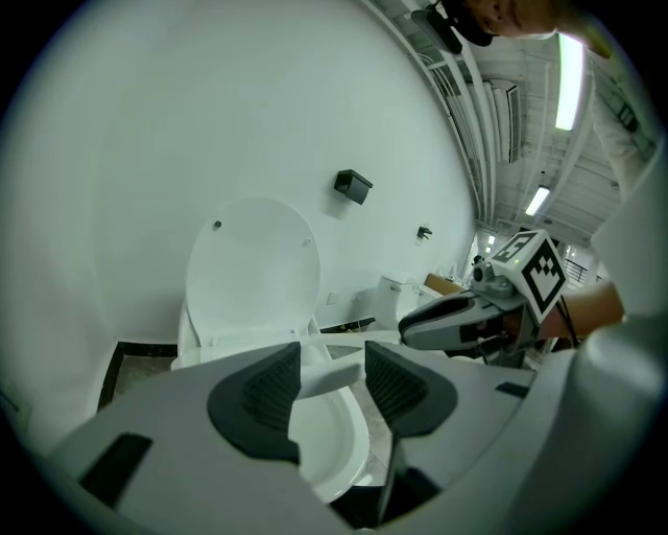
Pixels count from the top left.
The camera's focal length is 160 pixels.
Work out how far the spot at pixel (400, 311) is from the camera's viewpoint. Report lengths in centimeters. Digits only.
97.6
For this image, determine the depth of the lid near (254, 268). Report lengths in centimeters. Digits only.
39.1
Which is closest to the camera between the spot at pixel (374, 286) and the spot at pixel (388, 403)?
spot at pixel (388, 403)
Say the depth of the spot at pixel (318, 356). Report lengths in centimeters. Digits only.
41.7
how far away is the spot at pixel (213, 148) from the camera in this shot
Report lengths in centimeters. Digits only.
41.6
